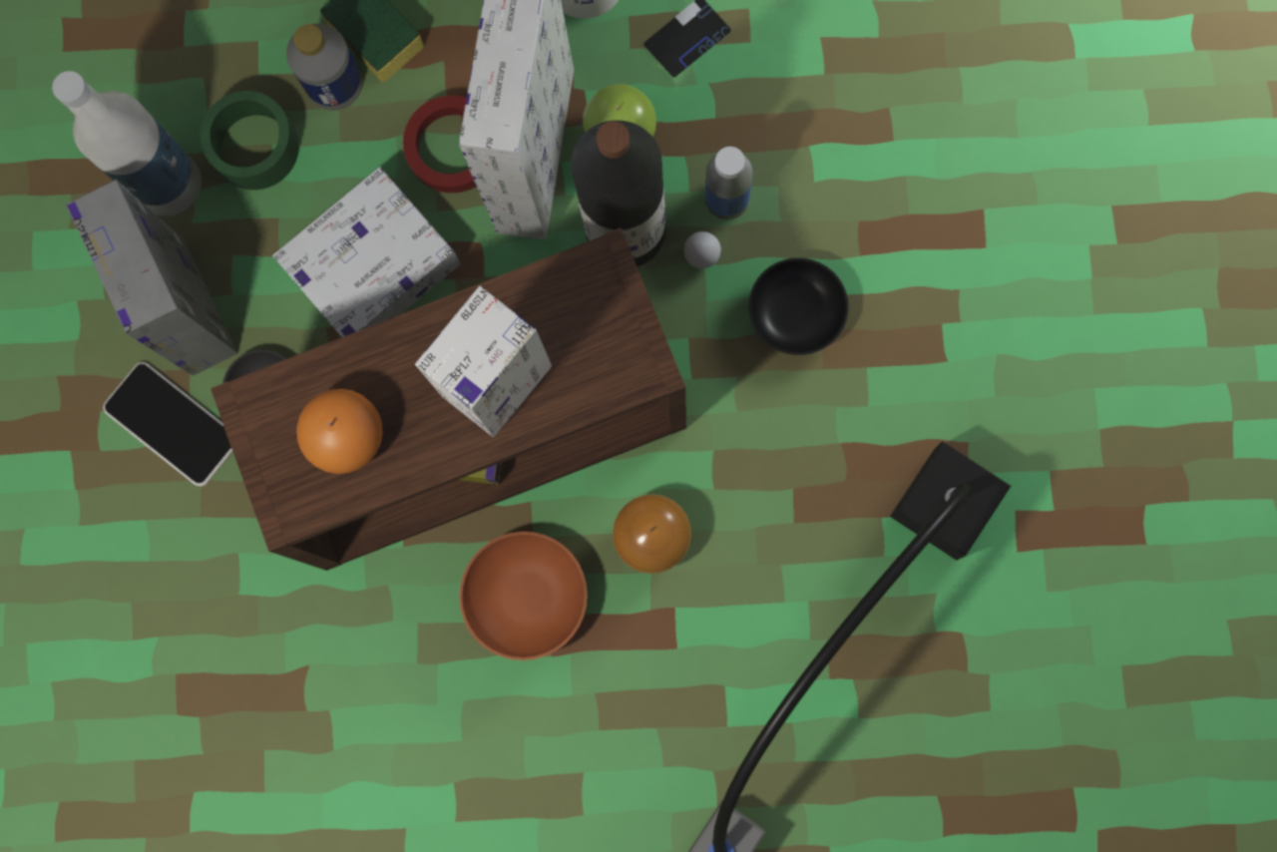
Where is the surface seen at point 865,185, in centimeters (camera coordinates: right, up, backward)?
(24.9, 26.5, -183.8)

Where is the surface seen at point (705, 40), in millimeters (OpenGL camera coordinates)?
(75, 431, -1869)

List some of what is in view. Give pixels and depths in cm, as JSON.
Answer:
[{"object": "sponge", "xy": [374, 33], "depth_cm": 184.1}, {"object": "bottle", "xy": [130, 146], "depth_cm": 166.6}]

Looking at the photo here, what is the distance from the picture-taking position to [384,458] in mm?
1554

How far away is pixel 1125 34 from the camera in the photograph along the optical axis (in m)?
1.856

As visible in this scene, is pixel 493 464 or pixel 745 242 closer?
pixel 493 464

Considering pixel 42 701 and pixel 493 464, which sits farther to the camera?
pixel 42 701

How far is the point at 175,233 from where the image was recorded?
5.955 feet

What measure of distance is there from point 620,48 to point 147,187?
53.6cm

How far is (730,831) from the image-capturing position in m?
1.678

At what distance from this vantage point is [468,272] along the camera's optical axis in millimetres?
1837

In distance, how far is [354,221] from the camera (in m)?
1.793

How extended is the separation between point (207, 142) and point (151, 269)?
10.03 inches

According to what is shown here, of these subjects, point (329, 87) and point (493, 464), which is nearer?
point (493, 464)

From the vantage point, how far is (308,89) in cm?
181.5

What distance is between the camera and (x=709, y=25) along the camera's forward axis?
1.872 meters

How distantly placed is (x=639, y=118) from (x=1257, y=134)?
678 millimetres

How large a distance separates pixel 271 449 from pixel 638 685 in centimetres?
46.9
